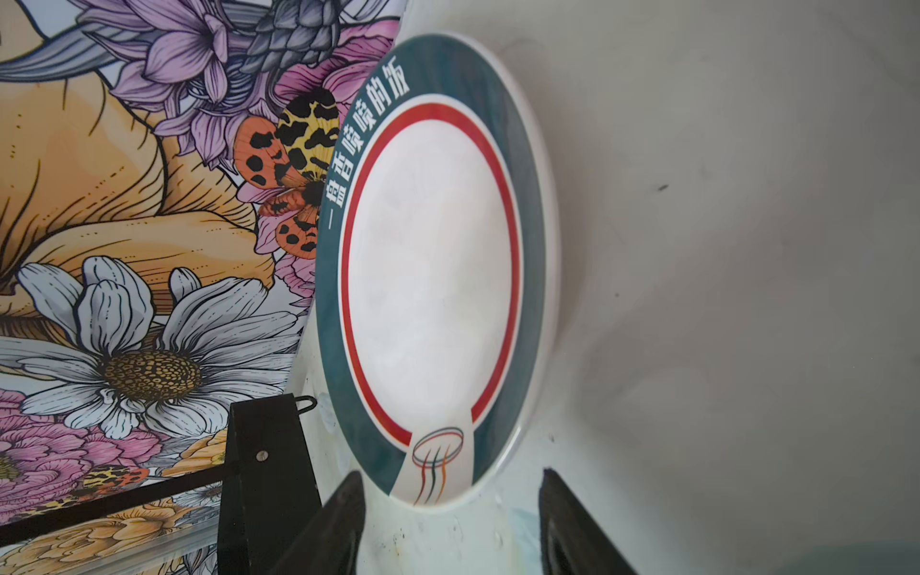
[request] In gripper-forward terms, how far away is the teal-rimmed plate at pixel (432, 278) from the tips, in inches?
[reply] About 3.4 inches, forward only.
[request] Please give the horizontal and the vertical move that line up the jaws with the teal-rimmed plate at pixel (432, 278). I need it in inches.
[reply] 0.3 inches to the left and 1.0 inches up, then it's aligned.
